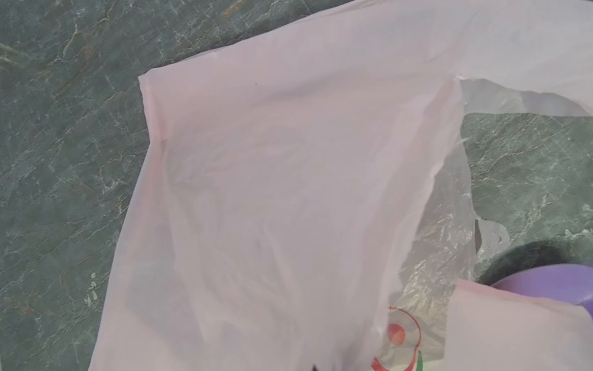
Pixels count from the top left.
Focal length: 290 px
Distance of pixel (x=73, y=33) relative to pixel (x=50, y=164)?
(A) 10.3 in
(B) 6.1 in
B
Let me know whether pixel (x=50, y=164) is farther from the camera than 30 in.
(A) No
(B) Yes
A
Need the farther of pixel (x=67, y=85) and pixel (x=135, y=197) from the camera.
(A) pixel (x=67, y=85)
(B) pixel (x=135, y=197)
A
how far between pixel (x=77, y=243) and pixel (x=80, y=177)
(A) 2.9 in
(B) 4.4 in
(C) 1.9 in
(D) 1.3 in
A
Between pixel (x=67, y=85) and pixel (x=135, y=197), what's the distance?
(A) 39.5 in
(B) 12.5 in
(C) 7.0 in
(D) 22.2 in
C
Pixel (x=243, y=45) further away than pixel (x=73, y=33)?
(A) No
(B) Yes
A
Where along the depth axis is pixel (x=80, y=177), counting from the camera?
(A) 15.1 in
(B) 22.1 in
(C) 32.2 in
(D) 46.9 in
A
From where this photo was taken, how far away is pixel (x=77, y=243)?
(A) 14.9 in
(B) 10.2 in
A
